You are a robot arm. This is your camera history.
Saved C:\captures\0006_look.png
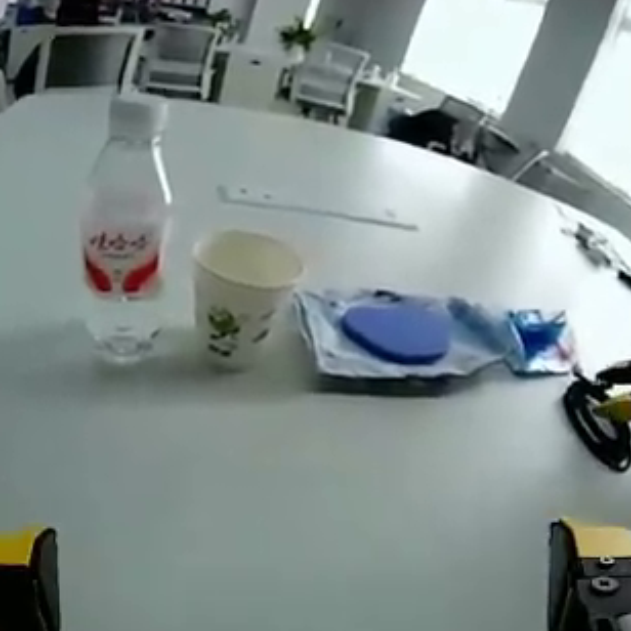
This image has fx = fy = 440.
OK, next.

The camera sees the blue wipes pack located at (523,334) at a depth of 42.4 cm.
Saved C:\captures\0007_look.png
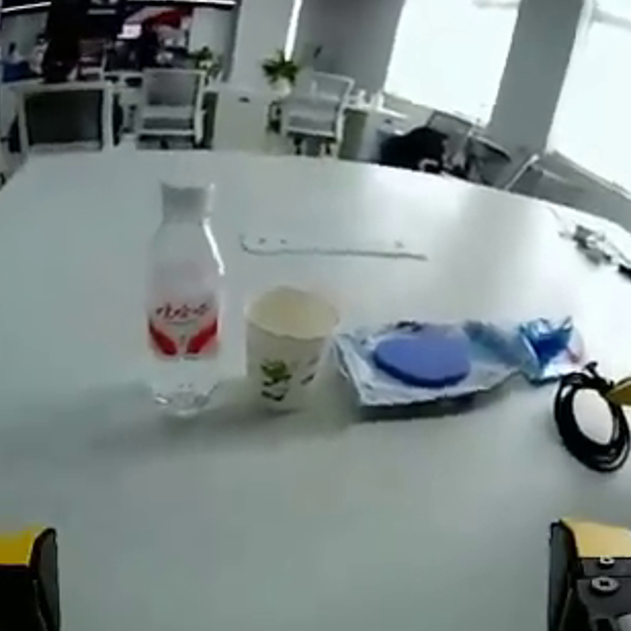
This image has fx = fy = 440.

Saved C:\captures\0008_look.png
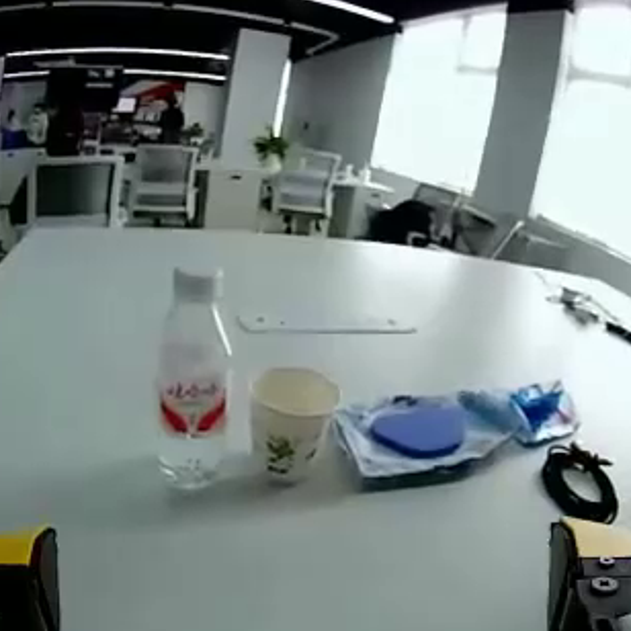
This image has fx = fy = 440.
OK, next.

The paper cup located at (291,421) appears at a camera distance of 31.7 cm.
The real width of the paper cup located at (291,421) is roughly 6.0 cm.
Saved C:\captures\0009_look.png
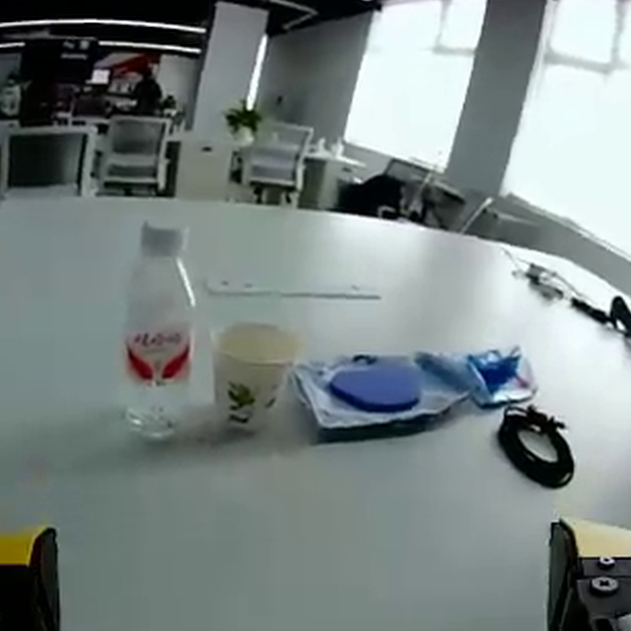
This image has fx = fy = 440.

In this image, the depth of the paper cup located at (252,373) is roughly 33.9 cm.
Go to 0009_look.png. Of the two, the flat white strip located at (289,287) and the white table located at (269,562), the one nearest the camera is the white table.
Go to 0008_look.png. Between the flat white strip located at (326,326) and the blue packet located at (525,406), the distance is 31.9 cm.
